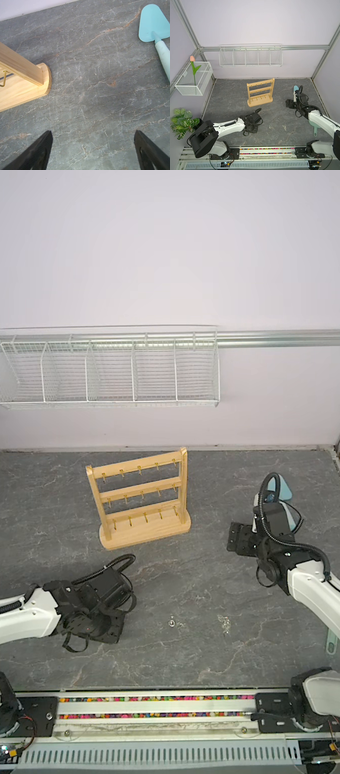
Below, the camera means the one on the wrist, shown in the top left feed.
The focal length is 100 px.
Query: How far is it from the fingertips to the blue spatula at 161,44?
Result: roughly 22.7 centimeters
